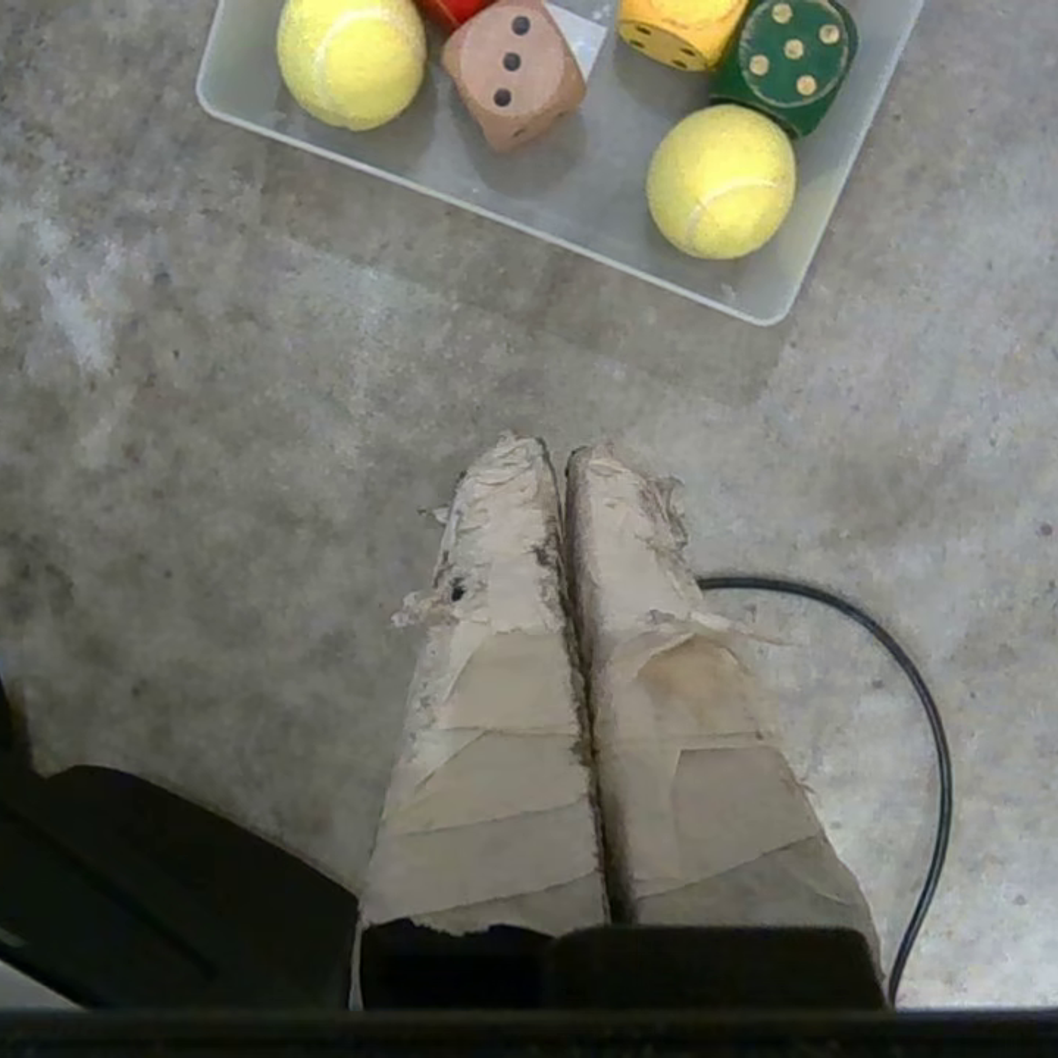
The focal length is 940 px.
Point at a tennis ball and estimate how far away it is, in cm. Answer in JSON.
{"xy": [717, 185], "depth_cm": 39.6}
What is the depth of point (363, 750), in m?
0.53
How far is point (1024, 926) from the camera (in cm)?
53.7
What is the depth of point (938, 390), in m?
0.47
